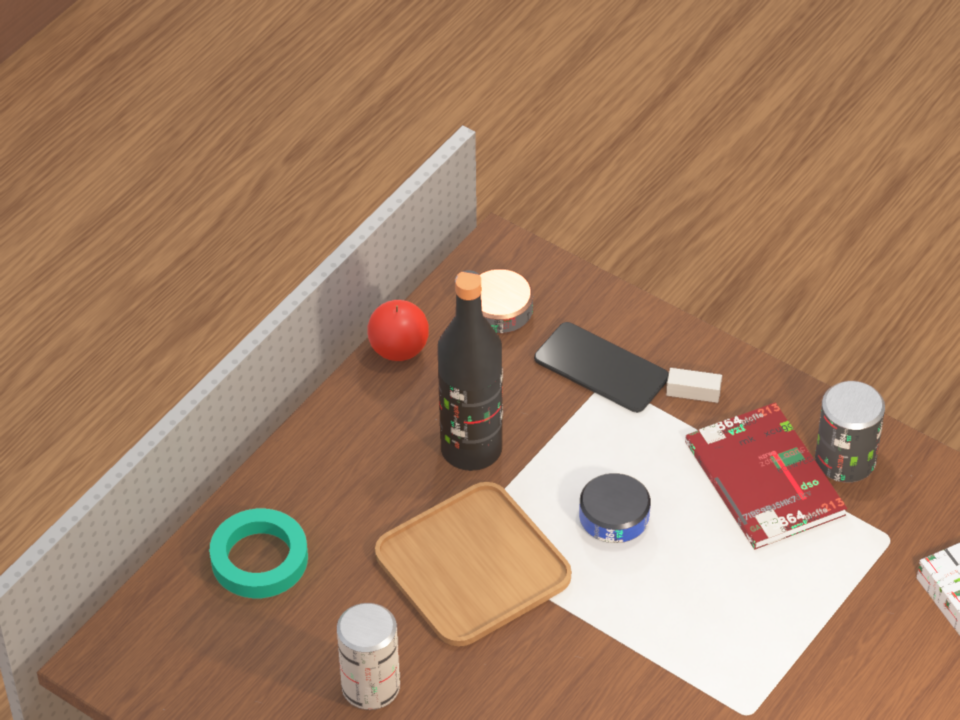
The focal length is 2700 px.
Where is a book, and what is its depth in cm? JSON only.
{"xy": [765, 476], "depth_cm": 324.6}
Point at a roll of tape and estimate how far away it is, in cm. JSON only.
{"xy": [267, 579], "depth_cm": 314.2}
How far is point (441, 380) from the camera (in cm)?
317.8
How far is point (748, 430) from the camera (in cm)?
329.3
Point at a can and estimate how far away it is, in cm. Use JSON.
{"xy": [614, 507], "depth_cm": 319.0}
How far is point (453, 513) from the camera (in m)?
3.227
